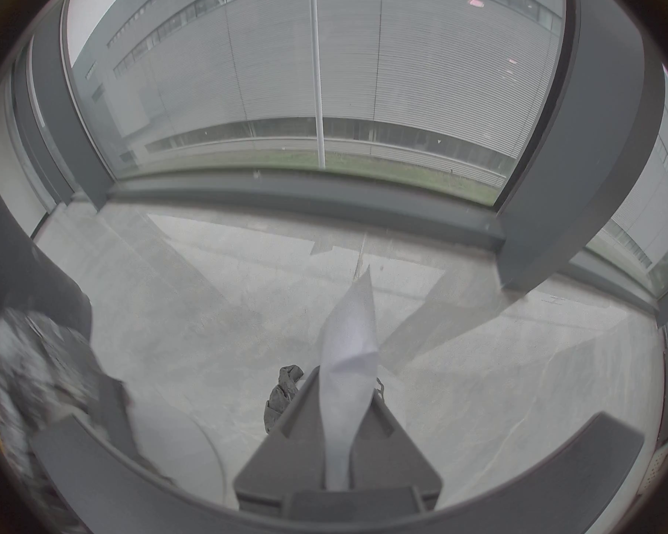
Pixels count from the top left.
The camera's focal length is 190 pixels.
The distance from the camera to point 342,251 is 32.0 cm.
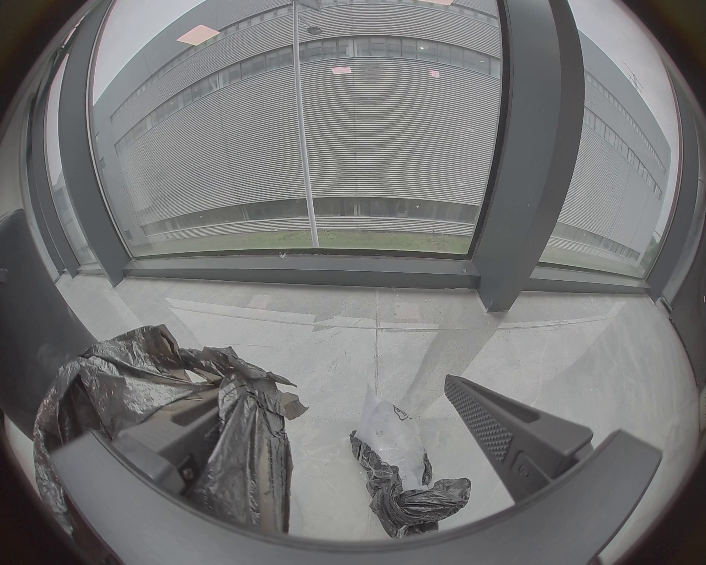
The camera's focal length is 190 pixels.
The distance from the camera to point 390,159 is 35.7 cm.
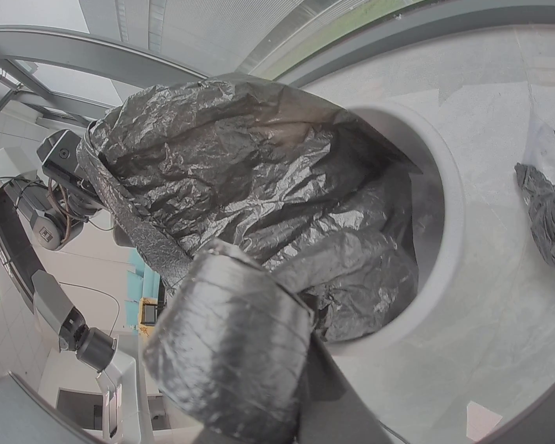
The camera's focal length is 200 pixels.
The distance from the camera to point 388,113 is 13.0 cm.
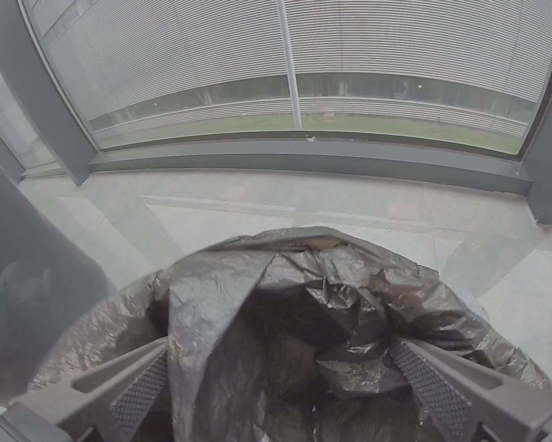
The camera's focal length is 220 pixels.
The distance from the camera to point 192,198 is 51.6 cm.
